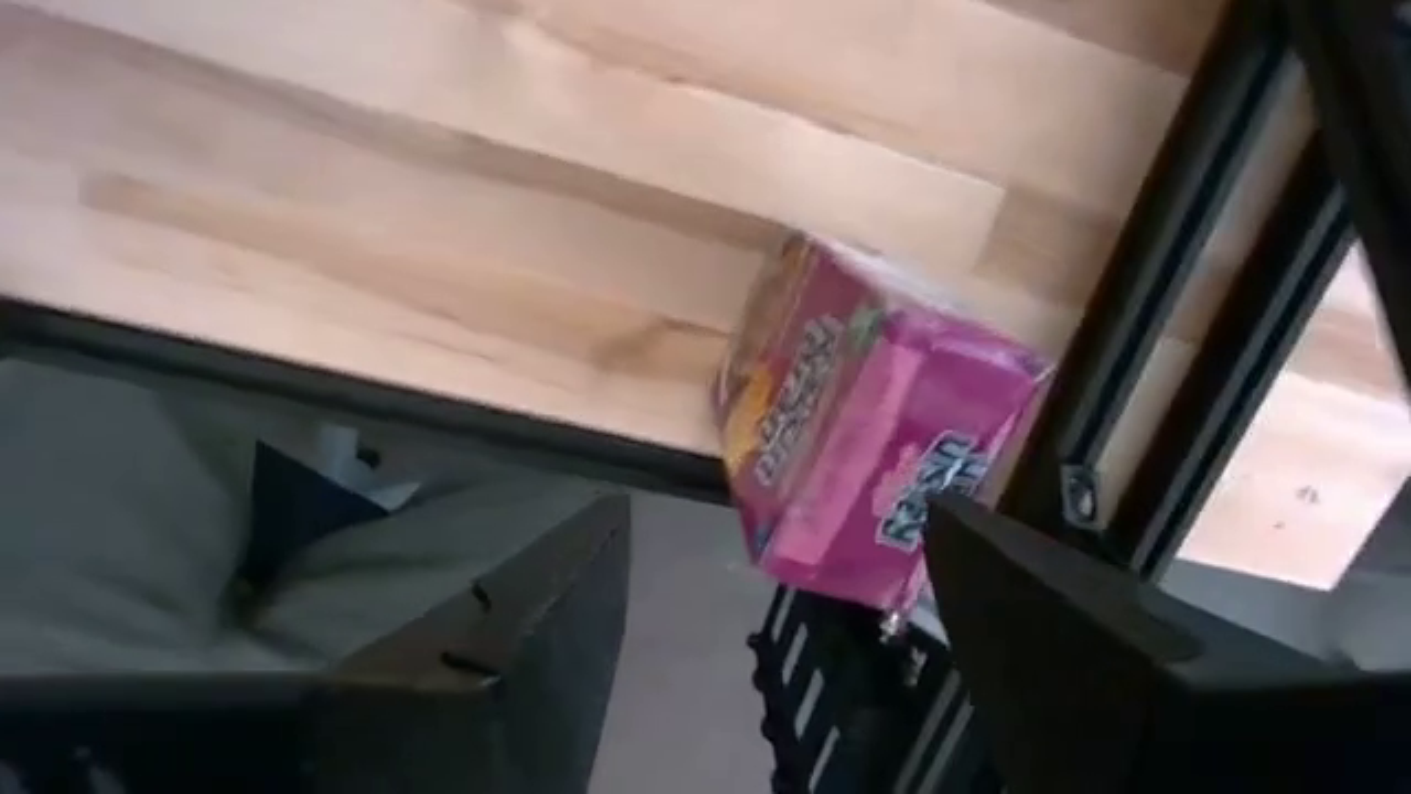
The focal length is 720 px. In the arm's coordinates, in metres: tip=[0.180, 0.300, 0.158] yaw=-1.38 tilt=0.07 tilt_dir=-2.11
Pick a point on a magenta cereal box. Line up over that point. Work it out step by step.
Magenta cereal box: pixel (874, 393)
Where the gripper would land: (720, 272)
Gap right in the image ≈ 0.025 m
Gap up in the image ≈ 0.002 m
Image right, in the arm's axes = (cos(yaw), sin(yaw)) = (cos(-1.38), sin(-1.38)) = (0.190, -0.982)
Image up, in the arm's axes = (-sin(yaw), cos(yaw)) = (0.982, 0.190)
Move = gap right * image right + gap up * image up = 0.025 * (0.190, -0.982) + 0.002 * (0.982, 0.190) = (0.007, -0.024) m
Goal = tip + move = (0.180, 0.300) + (0.007, -0.024) = (0.187, 0.276) m
Length of the move = sqrt(0.007^2 + (-0.024)^2) = 0.025 m
Already lined up (within 0.02 m)? 0.025 >= 0.02, so no
